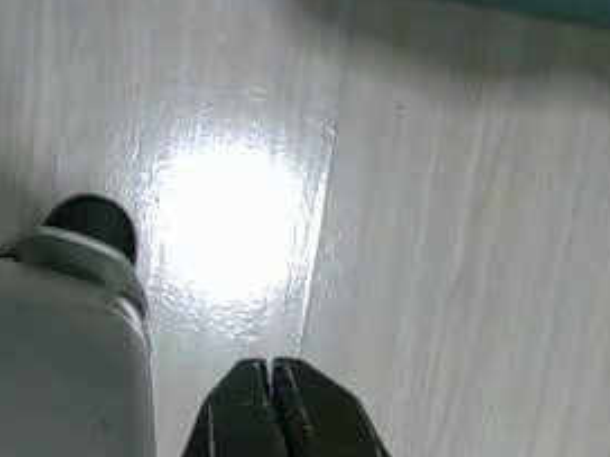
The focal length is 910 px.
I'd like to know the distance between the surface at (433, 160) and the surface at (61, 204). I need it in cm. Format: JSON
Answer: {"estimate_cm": 26.0}
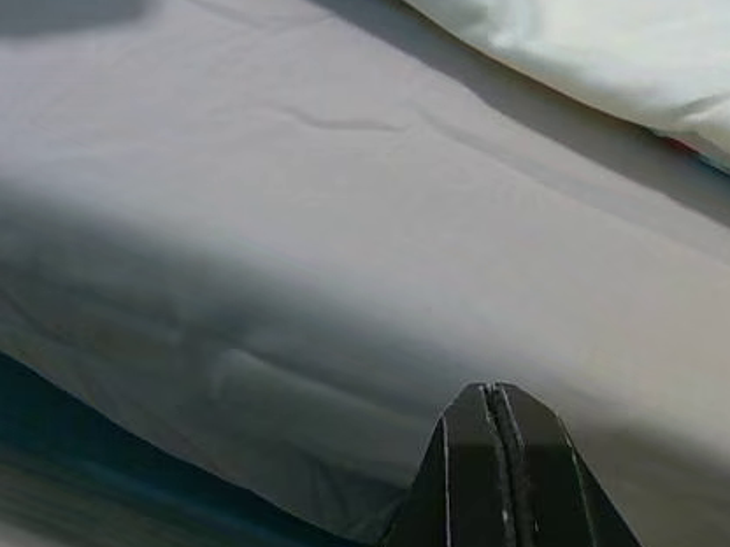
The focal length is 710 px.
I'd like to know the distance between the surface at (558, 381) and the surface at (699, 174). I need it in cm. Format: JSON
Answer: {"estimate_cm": 7.5}
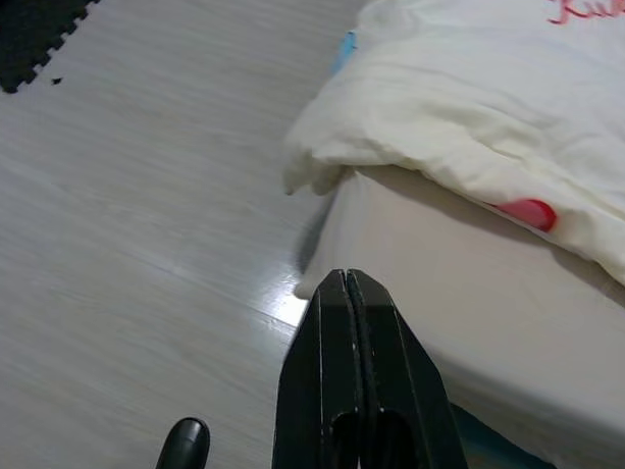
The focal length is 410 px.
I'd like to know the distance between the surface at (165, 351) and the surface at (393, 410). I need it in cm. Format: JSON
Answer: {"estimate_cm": 74.8}
